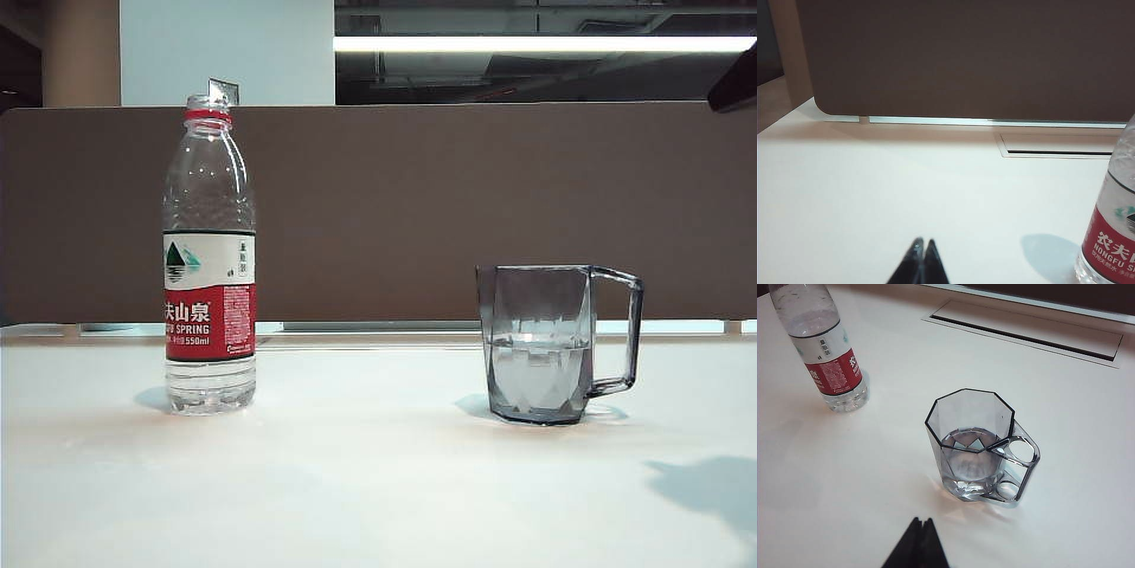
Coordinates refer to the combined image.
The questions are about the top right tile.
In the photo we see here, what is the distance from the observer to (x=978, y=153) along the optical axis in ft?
1.732

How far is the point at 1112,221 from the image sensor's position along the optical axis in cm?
22.0

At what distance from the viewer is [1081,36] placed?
54.3 cm

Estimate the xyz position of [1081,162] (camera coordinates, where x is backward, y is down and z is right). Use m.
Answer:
(-0.505, 0.037, 0.245)

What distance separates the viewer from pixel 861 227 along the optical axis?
1.113 feet

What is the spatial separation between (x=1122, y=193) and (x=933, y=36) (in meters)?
0.448

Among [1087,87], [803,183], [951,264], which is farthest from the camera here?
[1087,87]

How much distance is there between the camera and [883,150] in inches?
20.71

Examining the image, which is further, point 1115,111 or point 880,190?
point 1115,111

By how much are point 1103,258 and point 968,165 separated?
27.7 centimetres

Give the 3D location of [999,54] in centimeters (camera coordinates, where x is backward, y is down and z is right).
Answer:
(-55.9, -18.3, 10.1)

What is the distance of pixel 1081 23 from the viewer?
530 millimetres

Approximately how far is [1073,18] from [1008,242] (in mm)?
448

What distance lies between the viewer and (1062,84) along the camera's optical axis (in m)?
0.595

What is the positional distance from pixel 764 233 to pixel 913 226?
0.181 metres

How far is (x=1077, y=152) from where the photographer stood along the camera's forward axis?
0.544 metres

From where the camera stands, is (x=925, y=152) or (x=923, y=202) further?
(x=925, y=152)
